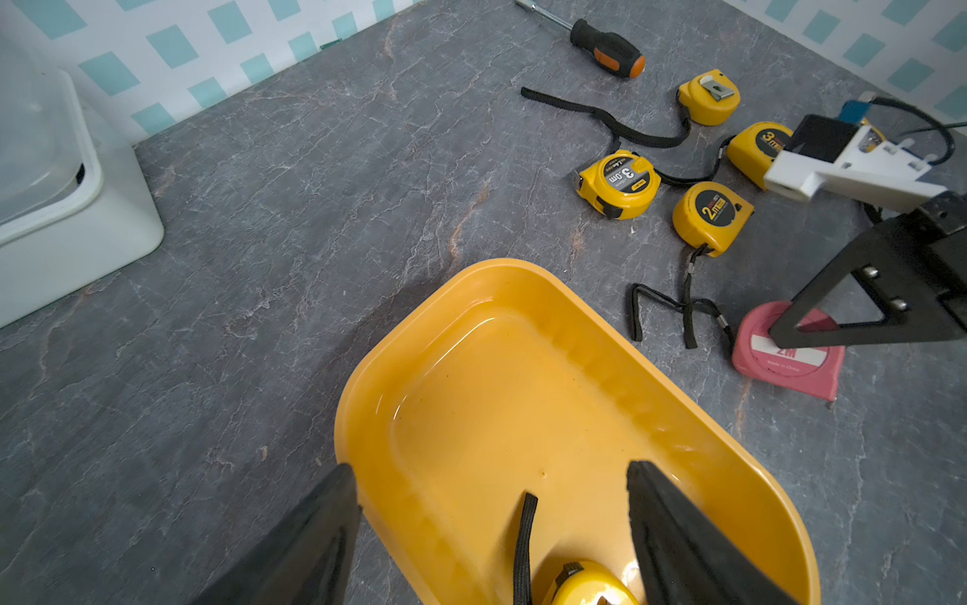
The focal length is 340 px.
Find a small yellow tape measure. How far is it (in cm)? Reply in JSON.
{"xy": [710, 217], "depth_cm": 29.3}
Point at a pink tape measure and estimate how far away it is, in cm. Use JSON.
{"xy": [804, 370], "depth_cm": 24.1}
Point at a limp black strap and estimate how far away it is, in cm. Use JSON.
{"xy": [646, 139], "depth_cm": 35.4}
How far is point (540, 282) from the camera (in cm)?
22.6
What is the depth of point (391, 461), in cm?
22.7
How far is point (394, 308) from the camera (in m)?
0.28
